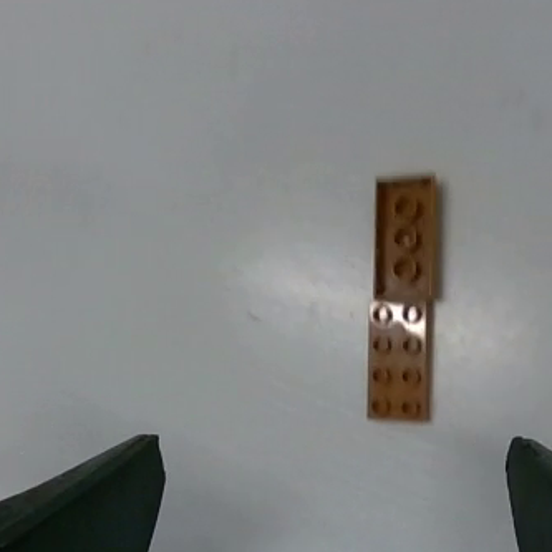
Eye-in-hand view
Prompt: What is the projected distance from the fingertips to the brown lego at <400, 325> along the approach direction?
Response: 0.157 m.

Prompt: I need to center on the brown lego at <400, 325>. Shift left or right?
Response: Right.

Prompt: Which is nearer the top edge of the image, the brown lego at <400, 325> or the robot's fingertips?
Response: The brown lego at <400, 325>.

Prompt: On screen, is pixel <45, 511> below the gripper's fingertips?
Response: Yes.

